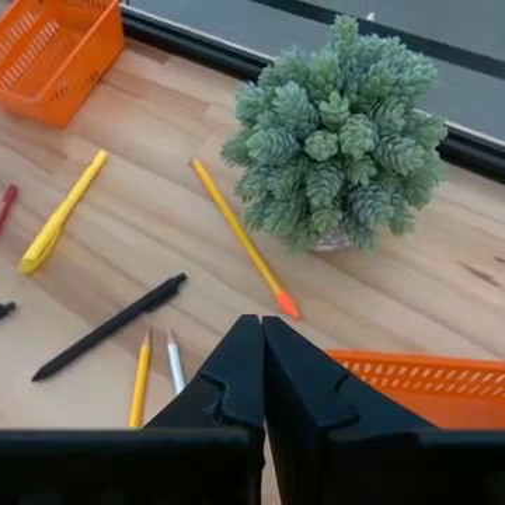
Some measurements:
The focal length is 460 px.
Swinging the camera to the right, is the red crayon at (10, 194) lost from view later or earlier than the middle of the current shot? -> earlier
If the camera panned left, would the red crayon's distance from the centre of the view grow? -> no
